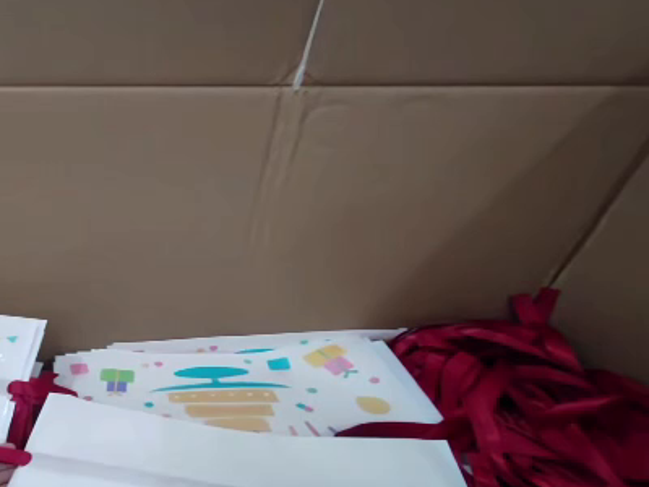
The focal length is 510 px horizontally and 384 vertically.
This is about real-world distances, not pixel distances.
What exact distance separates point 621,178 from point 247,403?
47.8 cm

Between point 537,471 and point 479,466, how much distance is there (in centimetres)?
5.4

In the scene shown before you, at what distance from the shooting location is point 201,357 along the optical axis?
654 mm

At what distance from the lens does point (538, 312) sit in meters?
0.78

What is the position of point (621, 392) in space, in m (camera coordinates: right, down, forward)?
(0.266, 0.197, 0.613)

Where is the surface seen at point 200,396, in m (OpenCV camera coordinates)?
(-0.128, 0.234, 0.577)

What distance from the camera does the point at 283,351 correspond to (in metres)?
0.70

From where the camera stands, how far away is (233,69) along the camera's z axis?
527 millimetres

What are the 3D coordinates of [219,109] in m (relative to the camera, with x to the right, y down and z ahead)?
(-0.101, -0.169, 0.543)

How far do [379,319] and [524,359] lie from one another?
16.1 centimetres

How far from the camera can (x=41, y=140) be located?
49.1 centimetres

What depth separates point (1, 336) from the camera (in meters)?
0.47

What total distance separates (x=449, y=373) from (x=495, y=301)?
7.78 inches

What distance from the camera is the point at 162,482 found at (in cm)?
38.4

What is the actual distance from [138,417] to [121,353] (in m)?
0.18

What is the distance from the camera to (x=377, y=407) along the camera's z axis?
2.014 feet

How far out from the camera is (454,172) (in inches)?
25.55
